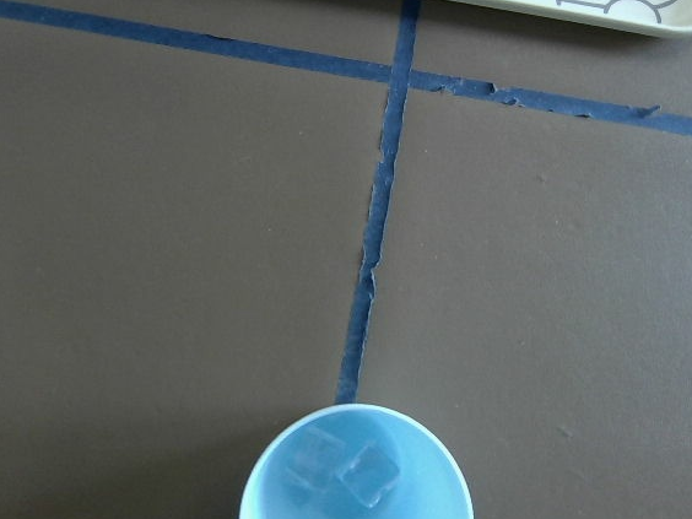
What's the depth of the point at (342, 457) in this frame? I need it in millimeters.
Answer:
It's 260 mm away.
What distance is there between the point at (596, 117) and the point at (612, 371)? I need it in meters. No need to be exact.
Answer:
Straight line: 0.13 m.
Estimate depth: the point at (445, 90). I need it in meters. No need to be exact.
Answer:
It's 0.30 m away.
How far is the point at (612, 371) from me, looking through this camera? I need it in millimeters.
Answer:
Roughly 281 mm.
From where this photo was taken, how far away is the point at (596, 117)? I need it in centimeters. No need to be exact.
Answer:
30 cm, roughly.
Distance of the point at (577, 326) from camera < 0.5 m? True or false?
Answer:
true
